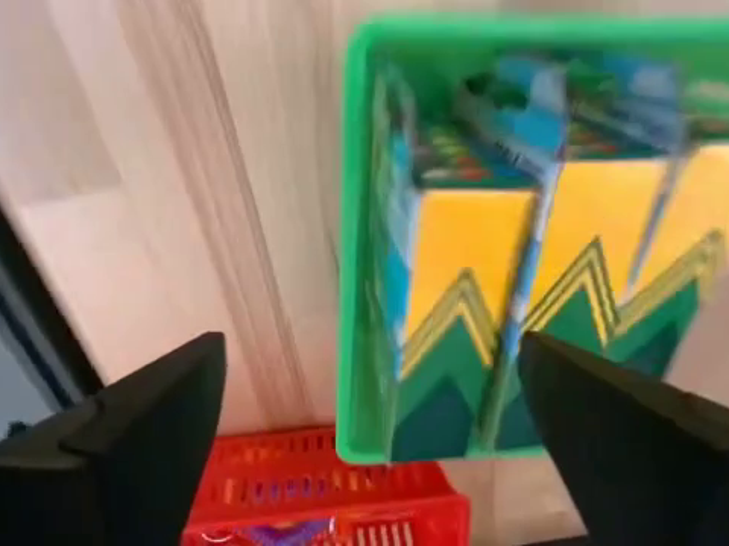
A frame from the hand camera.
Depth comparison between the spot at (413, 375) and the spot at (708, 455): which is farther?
the spot at (413, 375)
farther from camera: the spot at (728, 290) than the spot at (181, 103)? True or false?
true
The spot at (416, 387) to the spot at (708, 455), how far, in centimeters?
10.2 centimetres
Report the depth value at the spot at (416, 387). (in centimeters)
16.2 centimetres
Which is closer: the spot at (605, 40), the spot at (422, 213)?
the spot at (422, 213)
